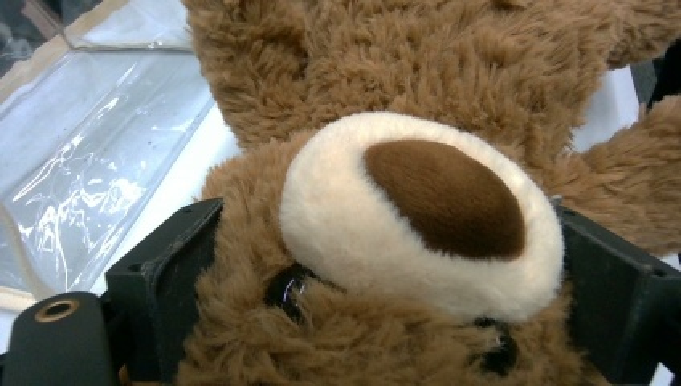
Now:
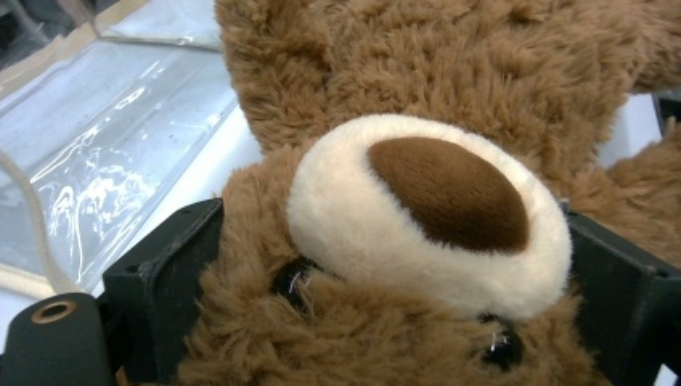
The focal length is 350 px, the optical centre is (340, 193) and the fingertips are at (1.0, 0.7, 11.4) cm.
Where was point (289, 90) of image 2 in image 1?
[267, 80]
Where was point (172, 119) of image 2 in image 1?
[150, 125]
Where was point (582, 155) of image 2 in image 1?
[560, 141]
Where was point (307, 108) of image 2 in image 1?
[286, 98]
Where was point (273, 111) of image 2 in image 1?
[250, 102]
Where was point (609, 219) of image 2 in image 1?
[586, 204]
